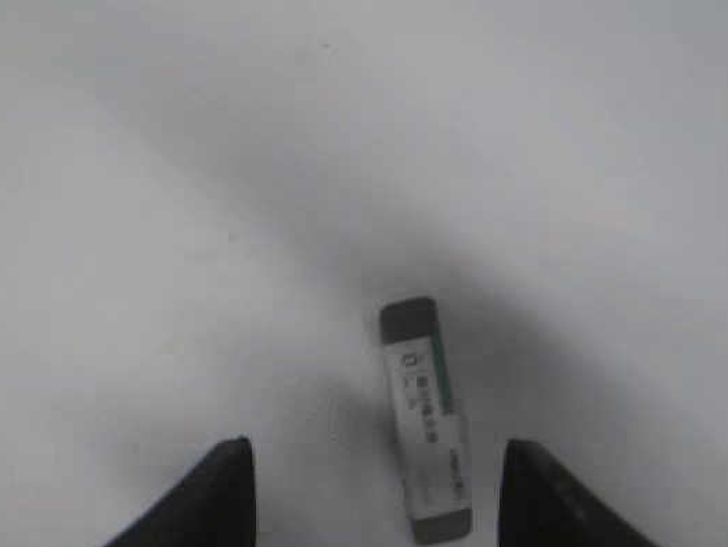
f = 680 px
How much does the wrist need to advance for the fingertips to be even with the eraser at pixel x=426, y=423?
about 5.4 cm

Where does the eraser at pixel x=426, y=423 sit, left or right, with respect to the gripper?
right

